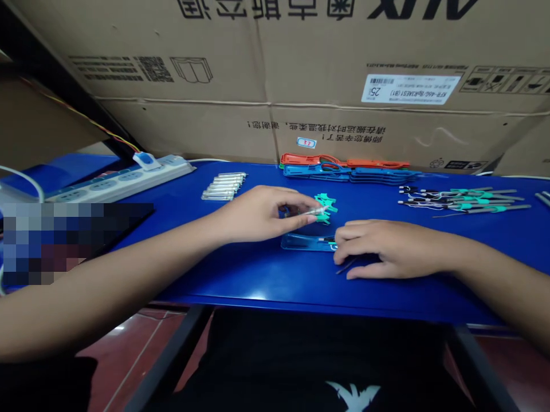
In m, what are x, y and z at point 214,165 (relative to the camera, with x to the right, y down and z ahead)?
(-0.153, -0.141, 0.526)

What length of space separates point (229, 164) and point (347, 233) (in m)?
0.422

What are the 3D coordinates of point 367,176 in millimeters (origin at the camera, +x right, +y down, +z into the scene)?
(205, -86, 376)

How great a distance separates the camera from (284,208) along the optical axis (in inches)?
11.19

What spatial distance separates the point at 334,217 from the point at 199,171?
1.266ft

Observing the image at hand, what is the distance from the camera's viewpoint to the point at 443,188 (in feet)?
1.099

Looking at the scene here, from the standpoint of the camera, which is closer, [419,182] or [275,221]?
[275,221]

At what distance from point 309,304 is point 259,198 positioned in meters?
0.181

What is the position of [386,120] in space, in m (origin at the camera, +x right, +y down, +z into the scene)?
(0.215, -0.221, 0.320)

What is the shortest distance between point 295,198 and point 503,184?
511 mm

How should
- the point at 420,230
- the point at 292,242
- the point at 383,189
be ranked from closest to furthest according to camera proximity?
the point at 420,230 < the point at 292,242 < the point at 383,189

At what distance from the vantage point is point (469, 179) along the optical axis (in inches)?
14.26

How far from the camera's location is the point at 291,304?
228 millimetres

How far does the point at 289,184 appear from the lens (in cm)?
43.1

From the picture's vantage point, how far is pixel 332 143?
393 mm

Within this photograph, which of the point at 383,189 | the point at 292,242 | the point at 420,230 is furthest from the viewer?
the point at 383,189

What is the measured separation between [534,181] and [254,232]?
670mm

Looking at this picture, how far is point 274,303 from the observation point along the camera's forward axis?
0.233 meters

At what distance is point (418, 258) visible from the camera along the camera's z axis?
0.160 metres

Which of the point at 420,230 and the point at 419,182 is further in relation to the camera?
the point at 419,182

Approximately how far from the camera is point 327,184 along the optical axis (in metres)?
0.400

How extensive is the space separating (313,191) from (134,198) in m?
0.369
